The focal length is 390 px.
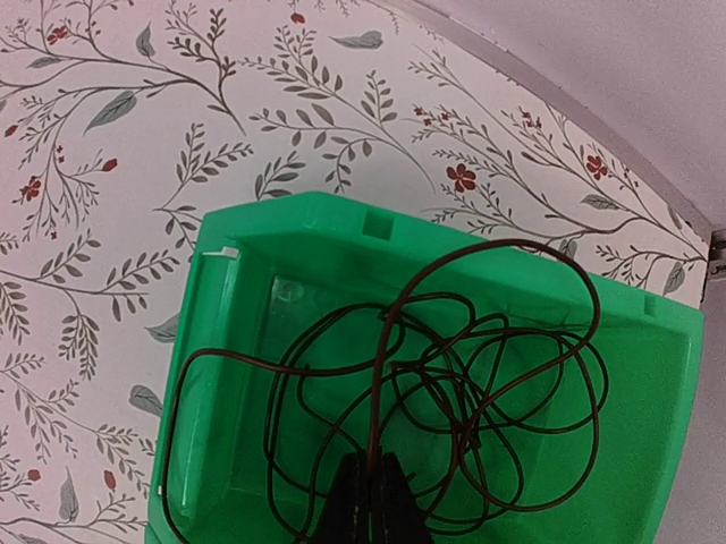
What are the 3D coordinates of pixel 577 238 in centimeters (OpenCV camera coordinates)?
(11.5, -1.7, 18.6)

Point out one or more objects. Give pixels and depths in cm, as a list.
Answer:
- green bin (295, 227): 9.0 cm

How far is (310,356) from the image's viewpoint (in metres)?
0.156

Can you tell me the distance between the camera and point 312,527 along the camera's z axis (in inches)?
5.23

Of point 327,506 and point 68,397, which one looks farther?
point 68,397

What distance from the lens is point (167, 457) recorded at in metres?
0.108

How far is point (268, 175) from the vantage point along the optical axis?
0.165 meters

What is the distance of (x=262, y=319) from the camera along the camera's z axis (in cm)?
15.2

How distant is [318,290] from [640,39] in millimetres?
220

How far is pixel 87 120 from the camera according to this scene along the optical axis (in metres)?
0.154

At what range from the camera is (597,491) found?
11.4 centimetres

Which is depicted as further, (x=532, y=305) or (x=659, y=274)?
(x=659, y=274)

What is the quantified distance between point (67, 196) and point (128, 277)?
0.186 feet

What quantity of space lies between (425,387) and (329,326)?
0.049 m

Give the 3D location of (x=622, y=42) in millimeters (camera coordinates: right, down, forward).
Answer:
(147, -130, 160)

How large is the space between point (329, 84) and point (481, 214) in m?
0.098

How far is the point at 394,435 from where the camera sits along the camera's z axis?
0.518 ft

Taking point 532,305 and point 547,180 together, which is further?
point 547,180
